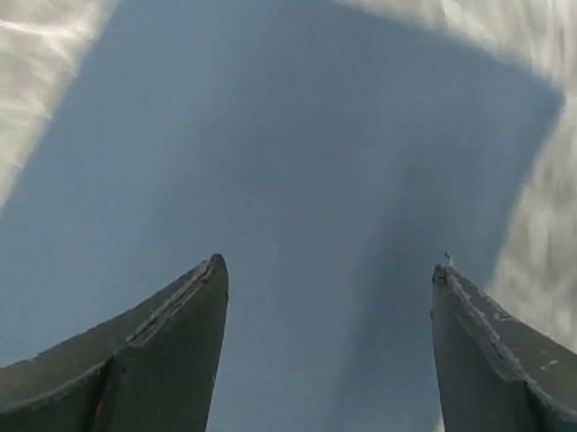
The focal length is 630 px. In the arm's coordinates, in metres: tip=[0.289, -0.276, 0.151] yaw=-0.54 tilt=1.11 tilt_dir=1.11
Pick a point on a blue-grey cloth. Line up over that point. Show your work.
Blue-grey cloth: pixel (298, 134)
Spot straight below the gripper: (388, 313)
Gap right in the image ≈ -0.044 m
Gap up in the image ≈ 0.085 m
Image right, in the arm's axes = (cos(yaw), sin(yaw)) = (cos(-0.54), sin(-0.54)) = (0.858, -0.514)
Image up, in the arm's axes = (-sin(yaw), cos(yaw)) = (0.514, 0.858)
Move = gap right × image right + gap up × image up = -0.044 × (0.858, -0.514) + 0.085 × (0.514, 0.858) = (0.006, 0.096) m
New position = tip + move = (0.289, -0.276) + (0.006, 0.096) = (0.295, -0.180) m
Length of the move = √(0.006² + 0.096²) = 0.096 m
Lined up before the move (within 0.02 m)? 0.096 ≥ 0.02, so no
